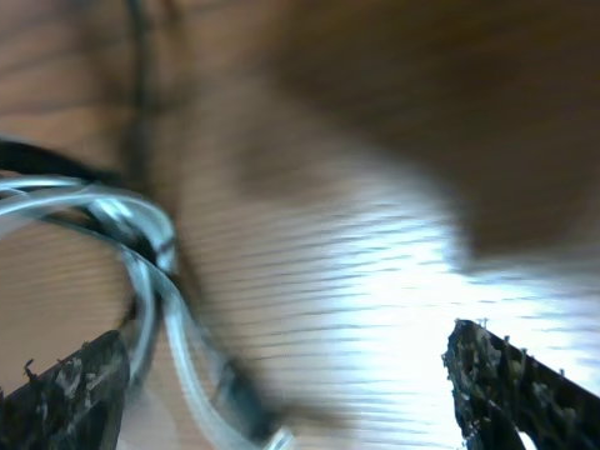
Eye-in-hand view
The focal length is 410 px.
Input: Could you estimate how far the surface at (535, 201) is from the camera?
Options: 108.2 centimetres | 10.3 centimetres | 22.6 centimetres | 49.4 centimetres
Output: 10.3 centimetres
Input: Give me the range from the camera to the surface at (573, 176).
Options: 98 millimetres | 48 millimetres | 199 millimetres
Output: 98 millimetres
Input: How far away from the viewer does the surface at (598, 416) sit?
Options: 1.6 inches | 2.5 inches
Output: 2.5 inches
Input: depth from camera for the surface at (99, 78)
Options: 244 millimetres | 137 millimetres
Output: 137 millimetres
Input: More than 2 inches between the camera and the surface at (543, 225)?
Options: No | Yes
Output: Yes
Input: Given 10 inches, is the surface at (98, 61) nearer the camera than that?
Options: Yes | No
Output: Yes
